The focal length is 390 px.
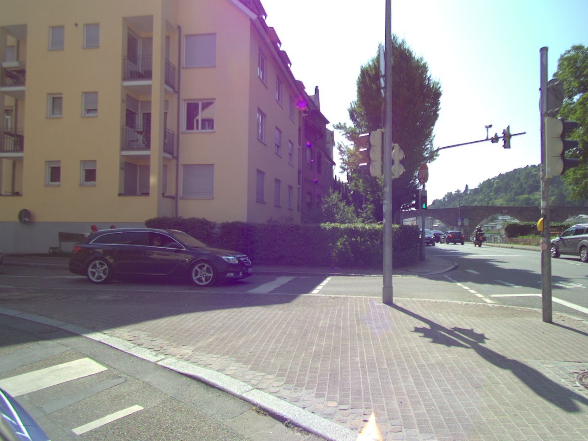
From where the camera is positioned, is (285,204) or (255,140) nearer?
(255,140)

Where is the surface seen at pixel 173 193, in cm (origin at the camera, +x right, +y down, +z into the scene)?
(-513, -113, 1710)

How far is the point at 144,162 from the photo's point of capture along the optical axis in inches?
687

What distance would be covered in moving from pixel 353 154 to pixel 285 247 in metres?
10.4

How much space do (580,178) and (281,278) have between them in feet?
98.0

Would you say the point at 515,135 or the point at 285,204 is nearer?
the point at 515,135

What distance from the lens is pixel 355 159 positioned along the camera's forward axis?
995 inches

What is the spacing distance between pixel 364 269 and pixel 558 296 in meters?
6.76

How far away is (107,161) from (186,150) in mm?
3120

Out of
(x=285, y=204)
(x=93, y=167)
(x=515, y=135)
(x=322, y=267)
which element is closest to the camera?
(x=322, y=267)

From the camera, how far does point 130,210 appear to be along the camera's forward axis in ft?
52.7

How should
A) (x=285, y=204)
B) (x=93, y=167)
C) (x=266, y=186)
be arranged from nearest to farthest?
1. (x=93, y=167)
2. (x=266, y=186)
3. (x=285, y=204)

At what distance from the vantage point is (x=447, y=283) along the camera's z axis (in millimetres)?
10980

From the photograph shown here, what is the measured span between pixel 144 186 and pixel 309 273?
8.93 metres

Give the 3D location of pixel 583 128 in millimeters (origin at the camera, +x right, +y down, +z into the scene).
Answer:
(18920, -5844, 24044)

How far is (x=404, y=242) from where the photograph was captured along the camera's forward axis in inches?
561

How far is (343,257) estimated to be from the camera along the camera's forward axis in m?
14.3

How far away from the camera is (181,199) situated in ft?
55.6

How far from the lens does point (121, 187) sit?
16416mm

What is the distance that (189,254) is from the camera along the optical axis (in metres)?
9.96

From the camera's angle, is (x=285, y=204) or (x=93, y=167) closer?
(x=93, y=167)

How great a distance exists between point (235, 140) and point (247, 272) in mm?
7894

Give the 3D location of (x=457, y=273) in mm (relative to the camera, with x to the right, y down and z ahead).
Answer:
(5804, 1813, 13397)
